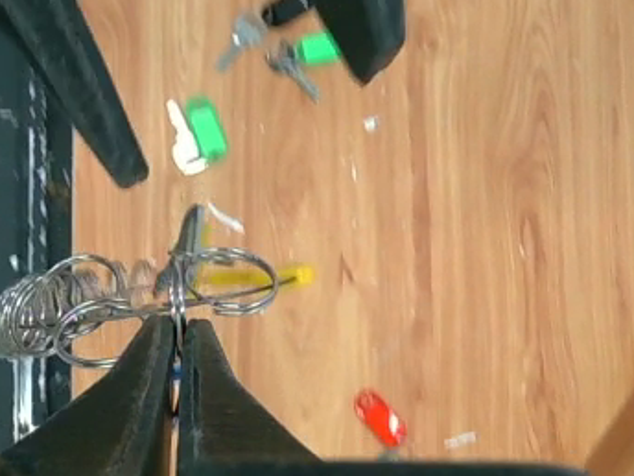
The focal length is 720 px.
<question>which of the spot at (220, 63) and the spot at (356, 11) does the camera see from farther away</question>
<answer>spot at (220, 63)</answer>
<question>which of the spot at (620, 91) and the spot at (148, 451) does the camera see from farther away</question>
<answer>spot at (620, 91)</answer>
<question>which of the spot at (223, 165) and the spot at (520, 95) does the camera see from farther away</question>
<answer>spot at (520, 95)</answer>
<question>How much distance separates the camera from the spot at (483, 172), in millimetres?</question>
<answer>595</answer>
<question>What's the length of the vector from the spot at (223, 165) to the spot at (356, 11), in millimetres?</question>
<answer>426</answer>
